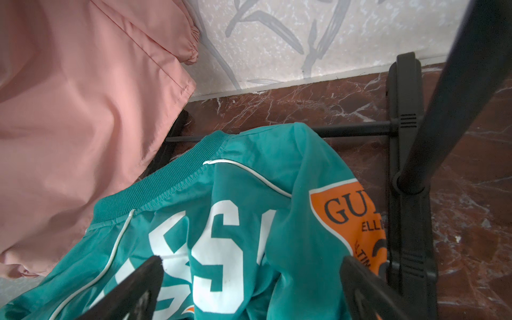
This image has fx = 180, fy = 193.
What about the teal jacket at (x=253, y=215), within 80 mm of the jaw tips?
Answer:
yes
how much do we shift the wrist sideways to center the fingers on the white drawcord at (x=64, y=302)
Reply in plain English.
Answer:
173 mm left to line up with the white drawcord at (x=64, y=302).
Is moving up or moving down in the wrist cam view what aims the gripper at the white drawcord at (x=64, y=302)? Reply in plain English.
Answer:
In the picture, down.
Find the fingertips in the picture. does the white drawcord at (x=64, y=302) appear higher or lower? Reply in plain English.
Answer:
The white drawcord at (x=64, y=302) is lower in the picture.
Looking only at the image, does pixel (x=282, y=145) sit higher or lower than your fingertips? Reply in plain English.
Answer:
Pixel (x=282, y=145) is higher in the image.
